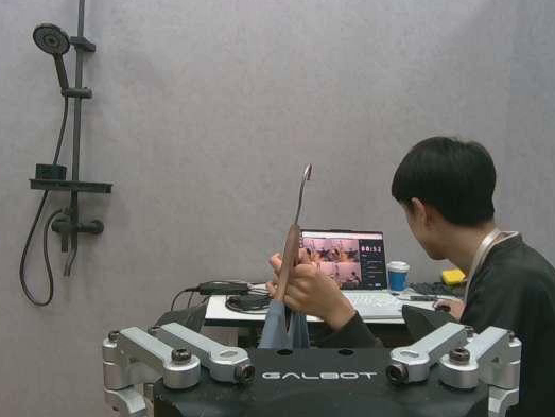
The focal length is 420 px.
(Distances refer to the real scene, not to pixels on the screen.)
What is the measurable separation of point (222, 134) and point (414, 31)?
94.1 centimetres

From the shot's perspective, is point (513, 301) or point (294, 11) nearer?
point (513, 301)

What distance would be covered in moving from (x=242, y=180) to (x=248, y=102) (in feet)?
1.08

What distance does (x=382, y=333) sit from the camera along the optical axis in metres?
1.28

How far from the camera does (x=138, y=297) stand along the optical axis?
5.743ft

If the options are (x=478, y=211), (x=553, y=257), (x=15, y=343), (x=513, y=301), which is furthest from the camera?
(x=15, y=343)

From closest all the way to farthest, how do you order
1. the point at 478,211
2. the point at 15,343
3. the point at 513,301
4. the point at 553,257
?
the point at 513,301 < the point at 478,211 < the point at 553,257 < the point at 15,343

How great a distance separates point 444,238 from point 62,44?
144.5 centimetres

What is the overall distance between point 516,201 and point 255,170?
1.12 metres

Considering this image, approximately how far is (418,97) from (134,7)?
1245 millimetres

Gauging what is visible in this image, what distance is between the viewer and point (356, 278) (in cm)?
156.4

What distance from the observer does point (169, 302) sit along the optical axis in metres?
1.76

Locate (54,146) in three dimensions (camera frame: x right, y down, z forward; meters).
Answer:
(-0.904, -0.250, 1.701)

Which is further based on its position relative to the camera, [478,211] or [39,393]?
[39,393]

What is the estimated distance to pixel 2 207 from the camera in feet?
5.56

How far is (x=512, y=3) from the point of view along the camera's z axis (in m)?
1.82

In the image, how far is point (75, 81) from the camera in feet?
5.40

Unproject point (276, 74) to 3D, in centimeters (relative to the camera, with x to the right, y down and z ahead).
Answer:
(-0.3, -56.1, 175.7)

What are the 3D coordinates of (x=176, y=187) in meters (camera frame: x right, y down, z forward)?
(-0.419, -0.088, 1.745)

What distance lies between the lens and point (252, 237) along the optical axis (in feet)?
5.83

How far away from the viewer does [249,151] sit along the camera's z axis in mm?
1761

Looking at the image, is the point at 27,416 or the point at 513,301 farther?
the point at 27,416

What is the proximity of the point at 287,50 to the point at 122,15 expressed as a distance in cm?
68.1
